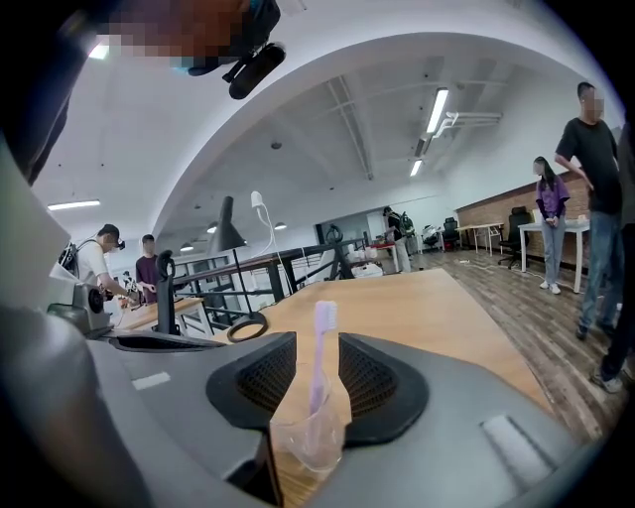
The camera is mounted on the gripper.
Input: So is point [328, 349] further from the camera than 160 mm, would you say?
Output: yes
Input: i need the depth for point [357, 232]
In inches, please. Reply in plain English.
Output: The depth of point [357, 232] is 200.0 in.
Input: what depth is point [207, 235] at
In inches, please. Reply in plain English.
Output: From the viewpoint of this photo, point [207, 235] is 195.9 in away.
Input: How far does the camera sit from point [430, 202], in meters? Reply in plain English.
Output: Point [430, 202] appears at a camera distance of 4.284 m.
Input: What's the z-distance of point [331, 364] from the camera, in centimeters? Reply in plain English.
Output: In this image, the depth of point [331, 364] is roughly 25.4 cm.
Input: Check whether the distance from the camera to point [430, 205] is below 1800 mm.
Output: no
